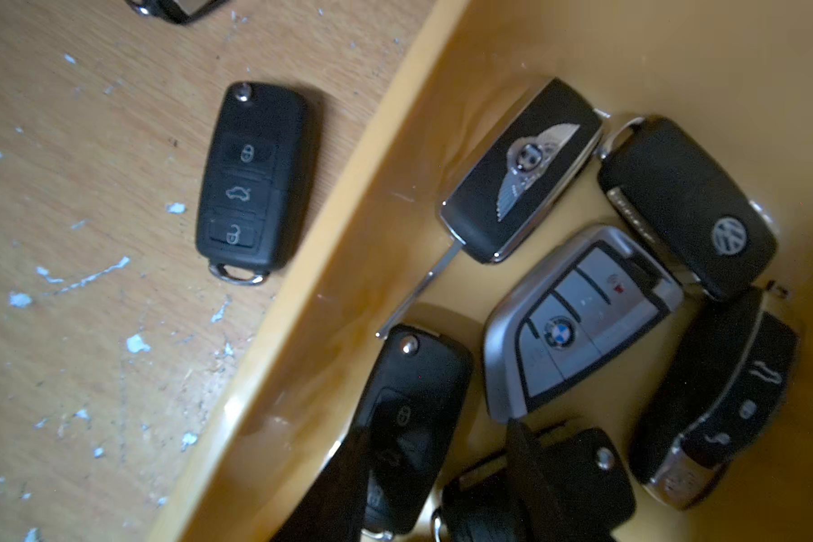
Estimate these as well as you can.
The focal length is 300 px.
1. If things can only be pushed leftward in the camera's view, which of the silver BMW key @ <579, 324> or the car key @ <418, 413> should be pushed to widen the gap between them?
the car key
2. Which way, left or right in the image, would the winged-badge key @ <521, 174> be shoved if the black VW key @ <686, 207> were pushed straight into it?
left
3. From the camera's view, which side of the black VW key @ <686, 207> should I push, left or right, to slide it toward the car key @ <418, 413>?
right
4. Would a gripper entering from the right border of the photo reach the silver BMW key @ <579, 324> sooner than one entering from the left border?
yes
